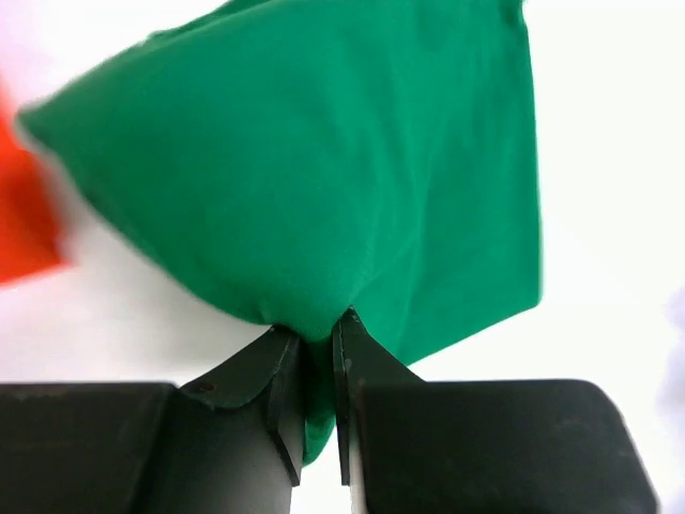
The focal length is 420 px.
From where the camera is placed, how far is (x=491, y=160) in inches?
9.31

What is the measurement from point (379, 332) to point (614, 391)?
25.6cm

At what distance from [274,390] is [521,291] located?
9.67 inches

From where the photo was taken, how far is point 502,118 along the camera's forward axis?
0.767 feet

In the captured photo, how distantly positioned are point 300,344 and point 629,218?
11.51 inches

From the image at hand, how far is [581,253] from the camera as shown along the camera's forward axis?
11.47 inches

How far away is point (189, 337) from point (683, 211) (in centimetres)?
35.6

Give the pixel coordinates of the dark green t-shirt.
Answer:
(343, 161)

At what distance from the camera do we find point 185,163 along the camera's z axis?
0.466 feet

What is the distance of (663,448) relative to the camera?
38.5 centimetres

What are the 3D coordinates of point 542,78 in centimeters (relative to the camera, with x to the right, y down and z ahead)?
(12.2, -10.9, 24.4)

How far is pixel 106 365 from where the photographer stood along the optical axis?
228mm

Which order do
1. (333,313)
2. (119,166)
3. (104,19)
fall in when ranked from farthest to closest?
1. (104,19)
2. (119,166)
3. (333,313)

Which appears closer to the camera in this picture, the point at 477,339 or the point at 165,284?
the point at 165,284

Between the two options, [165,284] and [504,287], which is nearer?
[165,284]

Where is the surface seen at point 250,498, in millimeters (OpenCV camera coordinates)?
(-13, 37, 65)

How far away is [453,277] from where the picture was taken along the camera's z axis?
24.4 centimetres

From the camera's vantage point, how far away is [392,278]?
0.688 ft
